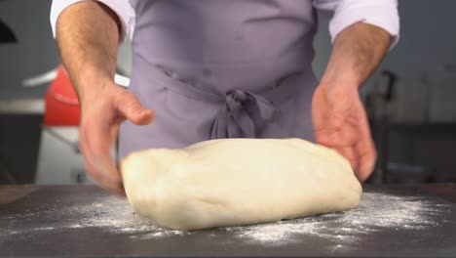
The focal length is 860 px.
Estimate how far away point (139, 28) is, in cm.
172.6
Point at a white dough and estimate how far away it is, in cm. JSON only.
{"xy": [237, 182], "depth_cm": 127.4}
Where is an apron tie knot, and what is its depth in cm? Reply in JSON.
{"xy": [242, 115], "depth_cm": 161.6}
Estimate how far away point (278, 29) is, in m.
1.667
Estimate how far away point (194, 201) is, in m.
1.237
